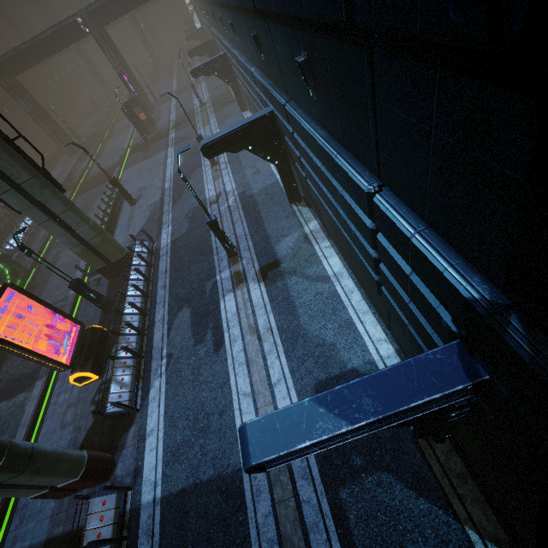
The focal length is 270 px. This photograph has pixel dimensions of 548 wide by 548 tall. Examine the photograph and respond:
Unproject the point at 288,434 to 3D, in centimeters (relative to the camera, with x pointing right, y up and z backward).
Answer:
(21, -228, -389)

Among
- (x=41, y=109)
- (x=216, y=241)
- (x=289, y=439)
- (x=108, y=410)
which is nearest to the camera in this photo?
(x=289, y=439)

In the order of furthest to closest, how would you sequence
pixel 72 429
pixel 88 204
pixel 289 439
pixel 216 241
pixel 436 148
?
pixel 88 204 > pixel 216 241 > pixel 72 429 > pixel 289 439 > pixel 436 148

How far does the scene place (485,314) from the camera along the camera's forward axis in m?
3.12

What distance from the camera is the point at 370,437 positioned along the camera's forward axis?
302 inches

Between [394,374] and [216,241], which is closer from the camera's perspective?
[394,374]

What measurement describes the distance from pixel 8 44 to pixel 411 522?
430 ft

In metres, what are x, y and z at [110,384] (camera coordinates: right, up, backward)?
(-6.58, -4.44, -11.05)

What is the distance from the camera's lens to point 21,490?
8117mm

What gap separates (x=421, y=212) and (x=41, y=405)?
18438 mm

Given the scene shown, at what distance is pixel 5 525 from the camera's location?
10648 millimetres

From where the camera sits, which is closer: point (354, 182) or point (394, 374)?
point (394, 374)

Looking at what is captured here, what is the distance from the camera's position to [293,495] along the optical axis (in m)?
7.45

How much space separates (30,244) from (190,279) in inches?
895

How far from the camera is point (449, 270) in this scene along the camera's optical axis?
354cm

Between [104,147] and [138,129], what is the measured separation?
53.6 ft

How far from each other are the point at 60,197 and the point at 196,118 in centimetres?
2377

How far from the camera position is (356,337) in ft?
31.3

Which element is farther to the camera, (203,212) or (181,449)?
(203,212)

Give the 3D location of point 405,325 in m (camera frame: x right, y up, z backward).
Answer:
(3.03, -1.19, -6.31)

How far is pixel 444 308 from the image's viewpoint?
400 centimetres

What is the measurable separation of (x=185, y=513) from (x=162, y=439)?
2410 millimetres

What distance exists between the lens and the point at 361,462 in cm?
739
